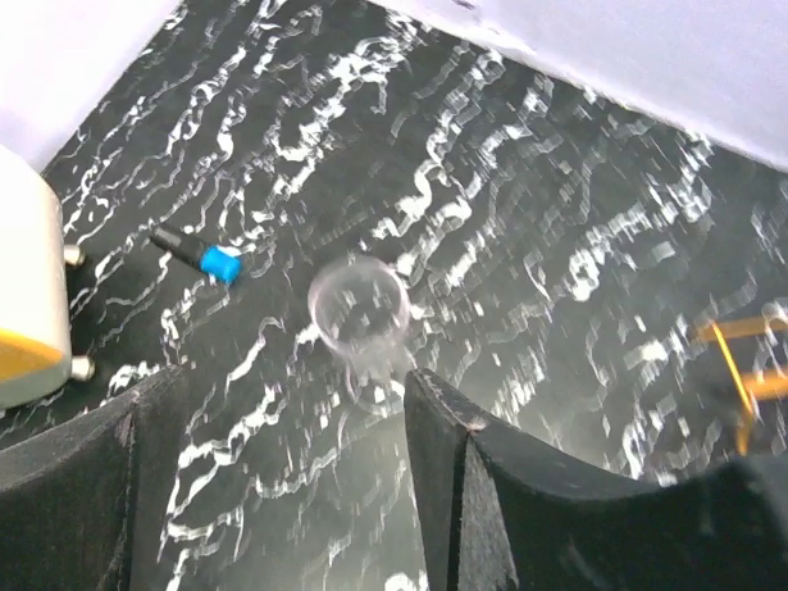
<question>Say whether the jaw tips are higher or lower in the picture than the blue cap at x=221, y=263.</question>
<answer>Lower.</answer>
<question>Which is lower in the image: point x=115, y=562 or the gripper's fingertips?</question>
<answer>Point x=115, y=562.</answer>
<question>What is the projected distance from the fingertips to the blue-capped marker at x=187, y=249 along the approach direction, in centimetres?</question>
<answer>32.9 cm.</answer>
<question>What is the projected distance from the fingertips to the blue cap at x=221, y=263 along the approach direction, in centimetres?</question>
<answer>30.8 cm.</answer>
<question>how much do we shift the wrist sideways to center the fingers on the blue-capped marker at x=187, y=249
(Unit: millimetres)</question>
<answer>Left 124 mm.</answer>
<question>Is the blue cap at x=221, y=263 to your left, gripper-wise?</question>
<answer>Yes.</answer>
